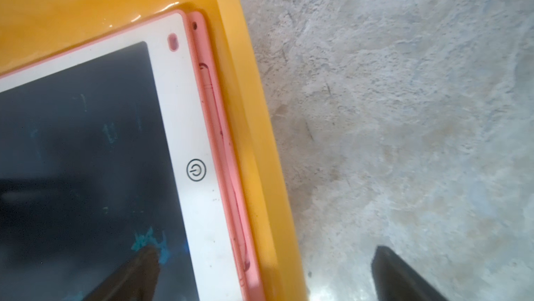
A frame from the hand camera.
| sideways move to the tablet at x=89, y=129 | left by 109 mm |
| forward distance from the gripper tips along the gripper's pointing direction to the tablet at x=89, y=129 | 63 mm |
